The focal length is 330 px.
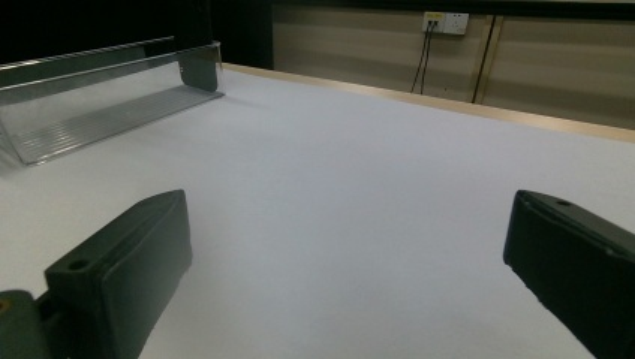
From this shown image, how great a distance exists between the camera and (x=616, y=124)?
1.24m

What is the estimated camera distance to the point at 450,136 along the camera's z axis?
34.8 cm

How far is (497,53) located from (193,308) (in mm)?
1510

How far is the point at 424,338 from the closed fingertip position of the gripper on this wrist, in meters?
0.10

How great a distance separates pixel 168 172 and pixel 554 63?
147.9cm

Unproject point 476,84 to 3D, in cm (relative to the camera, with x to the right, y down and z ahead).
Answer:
(69.1, -40.9, 139.8)

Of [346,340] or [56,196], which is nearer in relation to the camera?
[346,340]

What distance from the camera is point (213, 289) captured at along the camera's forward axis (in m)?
0.19

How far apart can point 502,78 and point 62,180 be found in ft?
5.00

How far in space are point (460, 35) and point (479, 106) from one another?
3.449ft

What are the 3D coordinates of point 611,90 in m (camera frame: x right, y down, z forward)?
(1.092, -0.328, 1.198)

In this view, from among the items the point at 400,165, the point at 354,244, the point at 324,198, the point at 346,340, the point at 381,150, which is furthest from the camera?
the point at 381,150

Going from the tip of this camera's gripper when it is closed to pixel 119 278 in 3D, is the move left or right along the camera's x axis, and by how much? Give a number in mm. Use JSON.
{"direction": "left", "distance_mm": 45}

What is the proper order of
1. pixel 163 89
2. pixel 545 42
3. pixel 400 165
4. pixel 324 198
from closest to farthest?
pixel 324 198, pixel 400 165, pixel 163 89, pixel 545 42

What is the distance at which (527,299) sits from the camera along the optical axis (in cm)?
17.9

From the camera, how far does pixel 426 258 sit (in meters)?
0.21

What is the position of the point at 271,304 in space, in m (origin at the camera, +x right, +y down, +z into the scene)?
(-0.025, 0.069, 0.179)

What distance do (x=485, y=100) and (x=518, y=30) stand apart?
293mm

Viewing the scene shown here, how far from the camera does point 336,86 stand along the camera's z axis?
563mm

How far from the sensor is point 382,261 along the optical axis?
20.4 cm

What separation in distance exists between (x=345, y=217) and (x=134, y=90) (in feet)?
0.95

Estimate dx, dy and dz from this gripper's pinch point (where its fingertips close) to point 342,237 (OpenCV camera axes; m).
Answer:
(0.009, 0.033, 0.111)

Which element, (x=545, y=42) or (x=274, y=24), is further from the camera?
(x=274, y=24)

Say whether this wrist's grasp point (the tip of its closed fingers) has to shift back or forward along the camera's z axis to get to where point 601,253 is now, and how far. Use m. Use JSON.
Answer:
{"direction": "back", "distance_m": 0.049}

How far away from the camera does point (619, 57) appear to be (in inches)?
45.10

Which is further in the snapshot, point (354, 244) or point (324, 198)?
point (324, 198)

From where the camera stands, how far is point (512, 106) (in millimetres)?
1383
